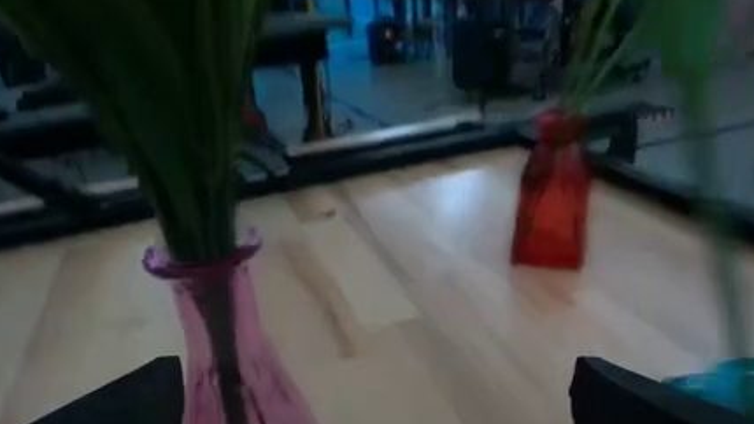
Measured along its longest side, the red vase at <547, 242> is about 108 millimetres.
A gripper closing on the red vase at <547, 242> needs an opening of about 45 millimetres.
